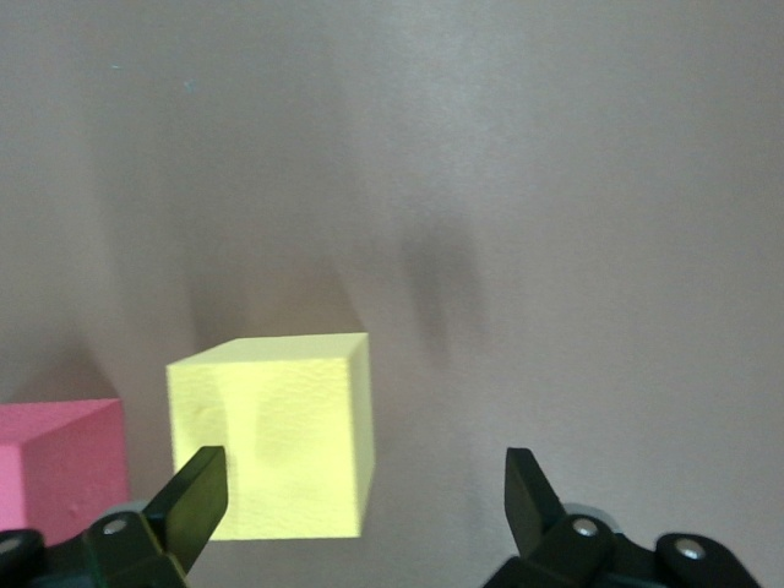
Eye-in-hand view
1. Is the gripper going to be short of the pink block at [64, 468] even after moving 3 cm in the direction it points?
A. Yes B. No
B
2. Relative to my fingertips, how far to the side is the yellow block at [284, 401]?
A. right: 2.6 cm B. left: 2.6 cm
B
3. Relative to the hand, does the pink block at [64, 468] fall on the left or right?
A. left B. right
A
